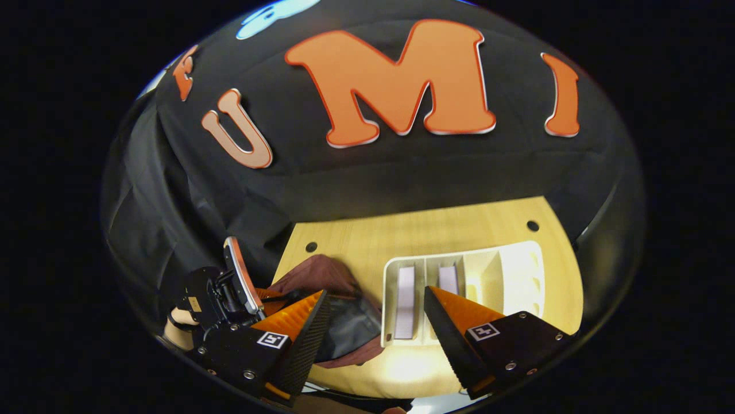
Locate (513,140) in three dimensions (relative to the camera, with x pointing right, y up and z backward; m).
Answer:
(0.328, 0.186, -0.287)

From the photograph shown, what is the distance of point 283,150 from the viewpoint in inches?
15.57

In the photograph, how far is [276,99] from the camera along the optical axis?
26.1cm

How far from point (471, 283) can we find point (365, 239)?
397mm

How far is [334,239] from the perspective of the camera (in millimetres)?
691

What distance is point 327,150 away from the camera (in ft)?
1.279

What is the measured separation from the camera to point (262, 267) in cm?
72.8

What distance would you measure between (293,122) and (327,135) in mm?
83

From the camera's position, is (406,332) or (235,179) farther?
(235,179)

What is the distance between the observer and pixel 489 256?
326 millimetres

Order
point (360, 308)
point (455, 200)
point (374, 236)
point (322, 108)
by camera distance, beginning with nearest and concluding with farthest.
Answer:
point (322, 108) < point (360, 308) < point (455, 200) < point (374, 236)

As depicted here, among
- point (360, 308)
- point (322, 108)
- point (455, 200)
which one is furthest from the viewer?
point (455, 200)

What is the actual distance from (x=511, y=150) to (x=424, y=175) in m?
0.247

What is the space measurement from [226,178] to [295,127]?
0.366m

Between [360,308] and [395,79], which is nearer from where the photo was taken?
[395,79]

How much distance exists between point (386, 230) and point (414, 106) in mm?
484

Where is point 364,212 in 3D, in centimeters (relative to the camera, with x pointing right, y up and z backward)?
(-1.4, -0.1, -65.6)

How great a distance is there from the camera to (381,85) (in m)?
0.237

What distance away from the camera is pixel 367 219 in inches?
28.20

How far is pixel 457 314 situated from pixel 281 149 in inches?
18.82

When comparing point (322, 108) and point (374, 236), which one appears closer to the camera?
point (322, 108)

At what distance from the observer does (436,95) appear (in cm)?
24.0

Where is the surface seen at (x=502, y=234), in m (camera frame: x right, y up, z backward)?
(0.459, -0.086, -0.504)
